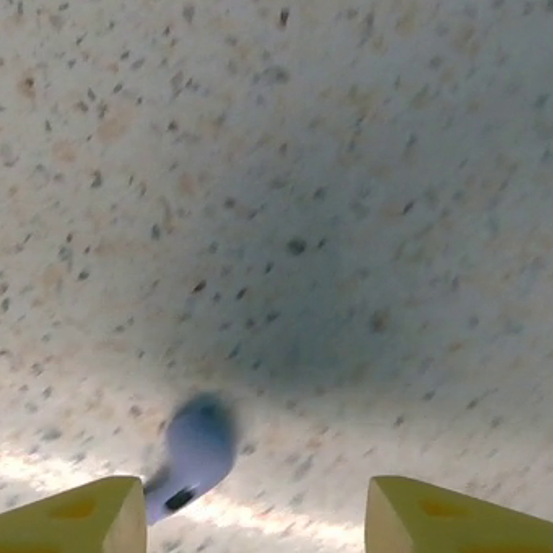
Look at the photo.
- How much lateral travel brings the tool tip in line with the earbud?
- Left 1.2 cm
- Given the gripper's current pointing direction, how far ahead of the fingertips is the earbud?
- 4.0 cm
